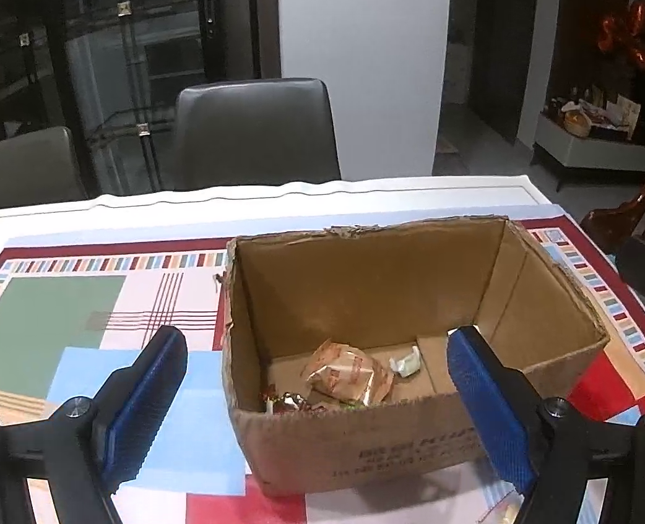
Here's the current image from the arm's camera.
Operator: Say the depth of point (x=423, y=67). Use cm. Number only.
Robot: 120.7
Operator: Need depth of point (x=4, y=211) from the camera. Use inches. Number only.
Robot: 23.5
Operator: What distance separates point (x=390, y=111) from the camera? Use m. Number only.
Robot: 1.313
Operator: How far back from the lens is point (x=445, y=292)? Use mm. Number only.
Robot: 340
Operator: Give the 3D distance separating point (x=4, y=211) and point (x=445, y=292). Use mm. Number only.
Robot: 841
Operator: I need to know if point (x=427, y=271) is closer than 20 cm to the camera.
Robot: Nope
